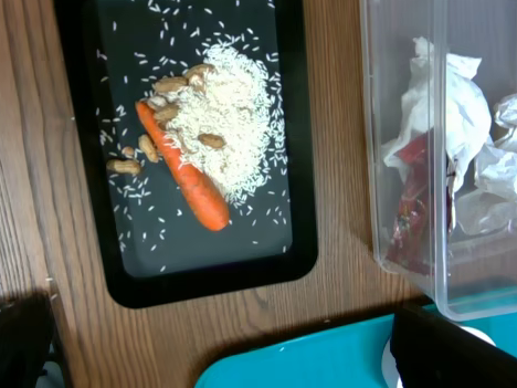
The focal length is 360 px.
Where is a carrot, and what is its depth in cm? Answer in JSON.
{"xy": [206, 201], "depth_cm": 31.1}
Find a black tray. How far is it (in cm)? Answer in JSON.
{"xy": [203, 262], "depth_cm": 34.5}
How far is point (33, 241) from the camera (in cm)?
31.5
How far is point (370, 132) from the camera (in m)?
0.346
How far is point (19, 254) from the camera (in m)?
0.315
